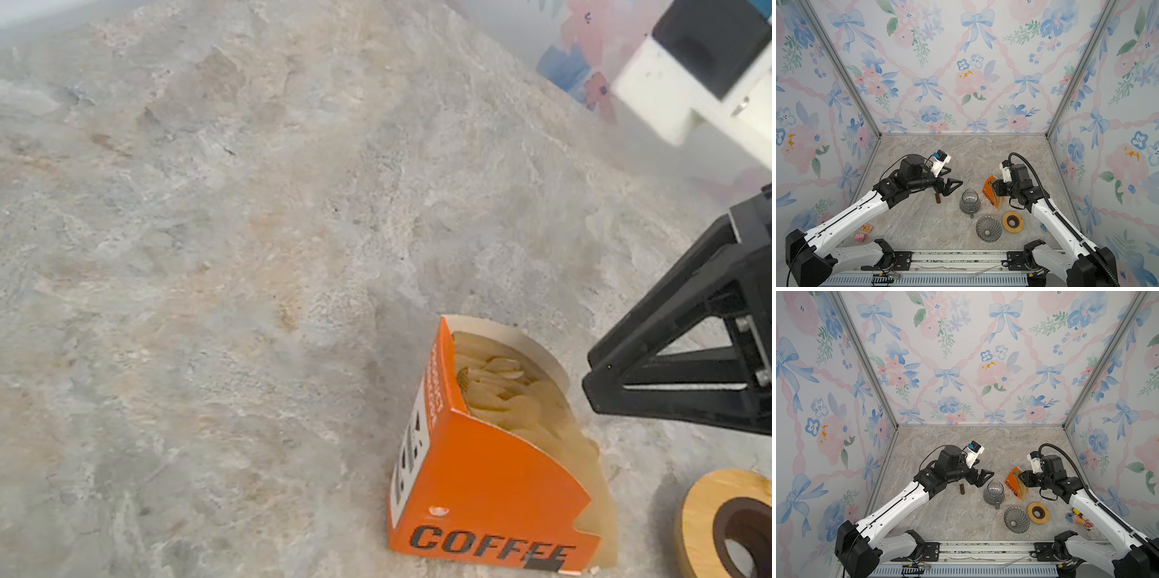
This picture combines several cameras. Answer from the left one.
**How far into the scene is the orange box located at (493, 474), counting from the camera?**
32.2 centimeters

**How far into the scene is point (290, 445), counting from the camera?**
41.1 centimeters

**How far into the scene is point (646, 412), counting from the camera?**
26.4 centimeters

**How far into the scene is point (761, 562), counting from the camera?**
38.5 centimeters

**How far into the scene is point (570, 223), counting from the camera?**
56.9 centimeters

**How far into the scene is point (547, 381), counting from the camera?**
35.6 centimeters

